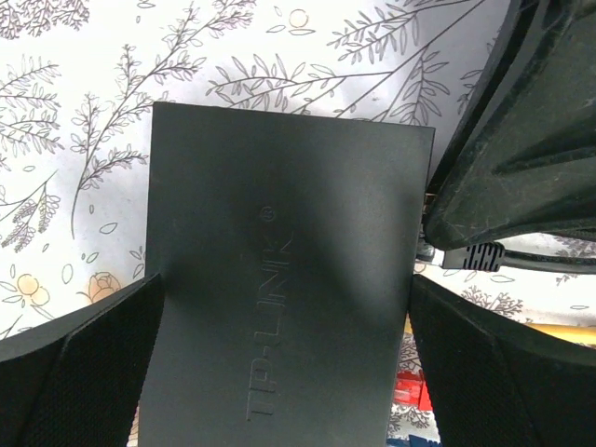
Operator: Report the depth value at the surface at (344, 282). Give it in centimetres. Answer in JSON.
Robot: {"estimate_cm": 14.4}
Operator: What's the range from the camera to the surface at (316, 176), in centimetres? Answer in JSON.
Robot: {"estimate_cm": 14.1}
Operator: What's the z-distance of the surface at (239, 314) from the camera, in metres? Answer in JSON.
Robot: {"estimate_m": 0.150}
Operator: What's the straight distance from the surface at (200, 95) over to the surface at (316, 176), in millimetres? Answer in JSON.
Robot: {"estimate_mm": 64}
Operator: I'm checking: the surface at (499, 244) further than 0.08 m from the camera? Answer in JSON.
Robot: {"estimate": true}
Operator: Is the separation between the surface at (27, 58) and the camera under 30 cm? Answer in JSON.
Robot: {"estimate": true}
